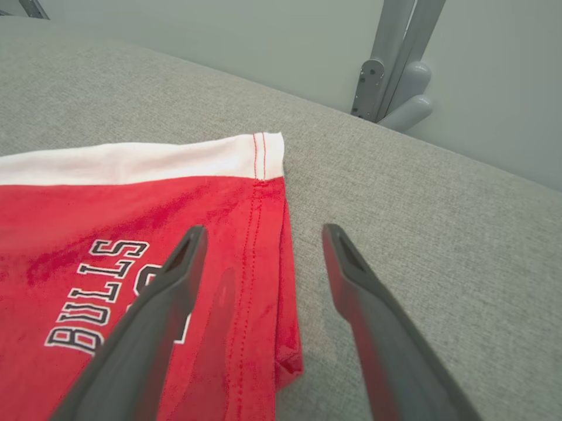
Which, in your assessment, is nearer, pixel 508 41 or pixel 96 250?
pixel 96 250

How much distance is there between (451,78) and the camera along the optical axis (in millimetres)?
425

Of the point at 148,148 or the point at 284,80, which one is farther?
the point at 284,80

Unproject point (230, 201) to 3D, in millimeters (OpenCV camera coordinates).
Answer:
(-28, -5, 160)

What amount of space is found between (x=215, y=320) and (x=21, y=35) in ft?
1.282

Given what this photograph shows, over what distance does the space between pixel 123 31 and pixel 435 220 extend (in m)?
0.813

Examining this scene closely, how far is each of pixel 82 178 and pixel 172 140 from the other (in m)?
0.063

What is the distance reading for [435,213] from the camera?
180 millimetres

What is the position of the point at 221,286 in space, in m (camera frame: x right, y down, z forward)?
(-0.028, 0.036, 0.135)

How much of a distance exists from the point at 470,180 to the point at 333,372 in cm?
15.2

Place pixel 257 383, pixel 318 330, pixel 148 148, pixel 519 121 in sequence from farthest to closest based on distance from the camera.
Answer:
1. pixel 519 121
2. pixel 148 148
3. pixel 318 330
4. pixel 257 383

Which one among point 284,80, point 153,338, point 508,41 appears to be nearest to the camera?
point 153,338

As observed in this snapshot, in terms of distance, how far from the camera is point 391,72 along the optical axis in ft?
1.501

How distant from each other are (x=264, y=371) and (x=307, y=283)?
0.047m

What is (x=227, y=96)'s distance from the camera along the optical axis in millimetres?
235

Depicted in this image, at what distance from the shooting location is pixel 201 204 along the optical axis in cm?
15.7

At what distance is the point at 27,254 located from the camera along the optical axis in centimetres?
12.9

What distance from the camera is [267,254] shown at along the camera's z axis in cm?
14.7

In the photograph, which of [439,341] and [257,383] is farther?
[439,341]

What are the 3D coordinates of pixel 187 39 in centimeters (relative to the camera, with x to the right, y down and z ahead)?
(-19.5, -36.1, 59.3)

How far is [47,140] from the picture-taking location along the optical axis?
196mm

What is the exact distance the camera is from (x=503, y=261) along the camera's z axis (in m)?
0.165

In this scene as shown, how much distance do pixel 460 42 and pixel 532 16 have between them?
0.074m
